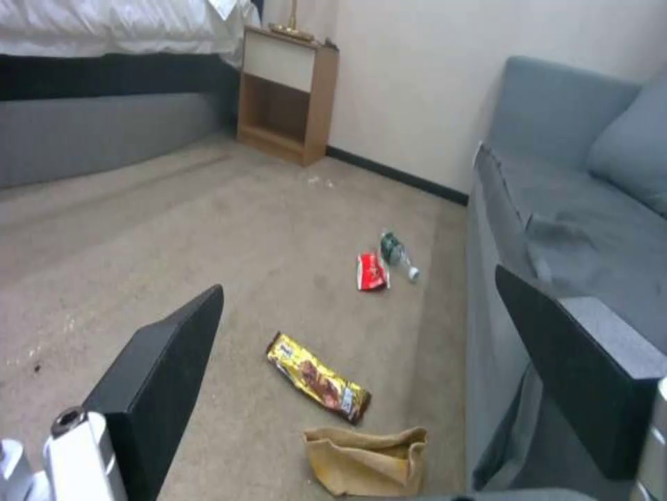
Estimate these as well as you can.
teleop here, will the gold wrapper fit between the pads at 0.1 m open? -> Yes.
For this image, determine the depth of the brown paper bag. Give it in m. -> ~0.49 m.
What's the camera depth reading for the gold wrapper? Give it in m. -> ~0.62 m.
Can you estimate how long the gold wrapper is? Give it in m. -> ~0.20 m.
